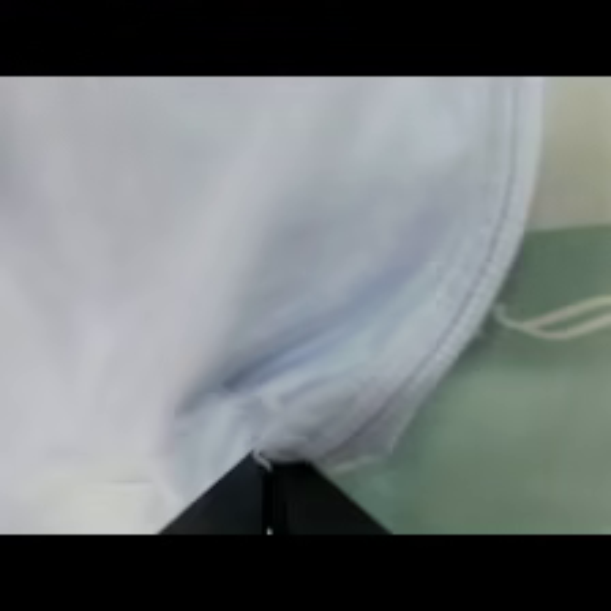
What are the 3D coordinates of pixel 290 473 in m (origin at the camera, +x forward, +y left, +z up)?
(0.166, -0.007, -0.035)

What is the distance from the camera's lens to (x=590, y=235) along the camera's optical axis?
12.8 cm

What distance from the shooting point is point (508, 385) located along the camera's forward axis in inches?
6.07

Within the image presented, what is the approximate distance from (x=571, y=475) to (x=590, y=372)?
30mm

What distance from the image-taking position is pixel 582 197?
12.5cm

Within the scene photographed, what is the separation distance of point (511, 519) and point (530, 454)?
0.022 m

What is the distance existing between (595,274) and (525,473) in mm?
57

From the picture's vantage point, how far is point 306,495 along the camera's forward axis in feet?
0.500

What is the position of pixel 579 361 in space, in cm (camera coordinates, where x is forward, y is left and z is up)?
(14.3, -7.2, -0.5)

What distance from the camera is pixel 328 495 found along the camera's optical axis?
152 mm

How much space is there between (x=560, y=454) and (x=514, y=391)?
1.9 cm

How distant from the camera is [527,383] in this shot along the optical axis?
0.498ft

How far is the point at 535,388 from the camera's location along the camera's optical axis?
15.1 cm

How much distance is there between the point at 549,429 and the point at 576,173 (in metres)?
0.063

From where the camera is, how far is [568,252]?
0.131m

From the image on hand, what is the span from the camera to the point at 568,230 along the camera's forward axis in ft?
0.424

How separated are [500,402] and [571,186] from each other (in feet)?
0.184

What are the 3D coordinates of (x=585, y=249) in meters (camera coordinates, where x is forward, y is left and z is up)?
(0.129, -0.066, 0.019)
